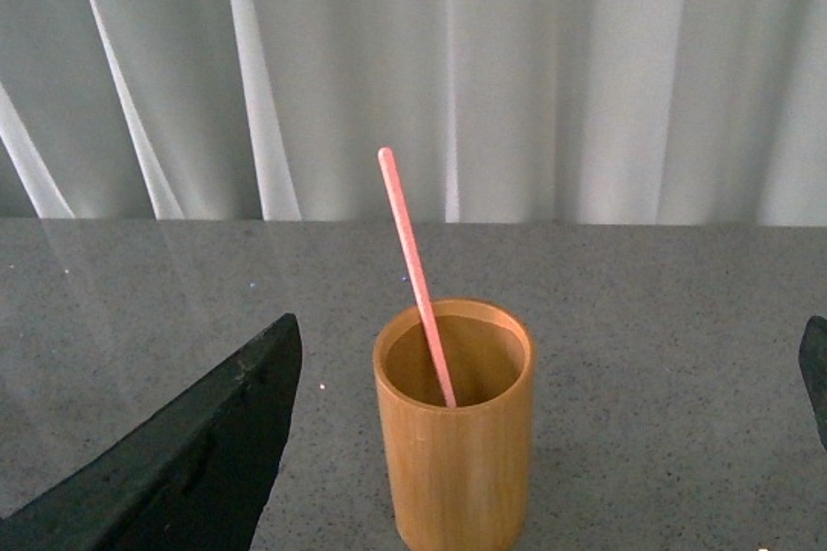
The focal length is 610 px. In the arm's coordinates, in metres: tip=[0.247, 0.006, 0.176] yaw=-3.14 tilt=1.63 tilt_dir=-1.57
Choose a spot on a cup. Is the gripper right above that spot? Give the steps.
Cup: pixel (455, 461)
Where the gripper would land: below the image
Error right in the image: about -0.031 m
Error up in the image: about 0.123 m
Image right, in the arm's axes = (cos(yaw), sin(yaw)) = (cos(-3.14), sin(-3.14)) = (-1.000, -0.002)
Image up, in the arm's axes = (-sin(yaw), cos(yaw)) = (0.002, -1.000)
Move = error right * image right + error up * image up = -0.031 * (-1.000, -0.002) + 0.123 * (0.002, -1.000) = (0.031, -0.123) m
Goal = tip + move = (0.247, 0.006) + (0.031, -0.123) = (0.278, -0.117) m
Distance to move = sqrt(0.031^2 + (-0.123)^2) = 0.127 m
Lined up (within 0.02 m)? 0.127 >= 0.02, so no
